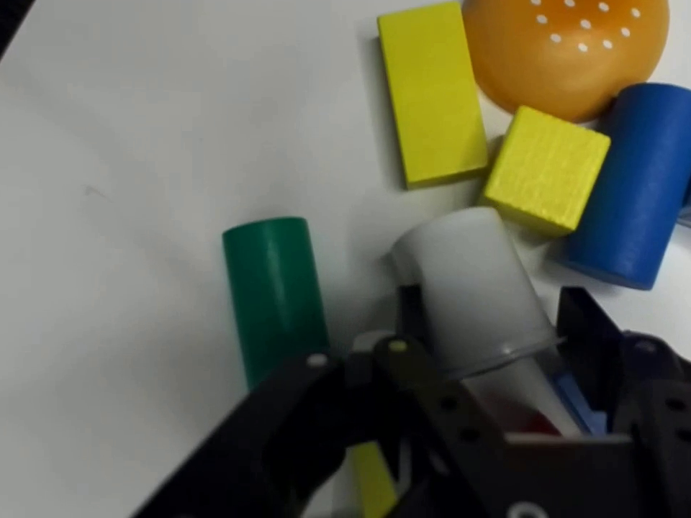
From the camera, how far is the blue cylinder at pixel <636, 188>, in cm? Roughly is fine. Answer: 16 centimetres
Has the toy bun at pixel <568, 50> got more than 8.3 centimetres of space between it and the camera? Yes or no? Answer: yes
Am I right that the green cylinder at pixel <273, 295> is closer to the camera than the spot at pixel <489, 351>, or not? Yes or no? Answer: no
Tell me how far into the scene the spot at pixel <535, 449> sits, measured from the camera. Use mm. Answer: 89 millimetres
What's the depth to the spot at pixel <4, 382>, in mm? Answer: 207 millimetres
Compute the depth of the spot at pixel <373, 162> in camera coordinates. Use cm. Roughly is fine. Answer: 20 centimetres
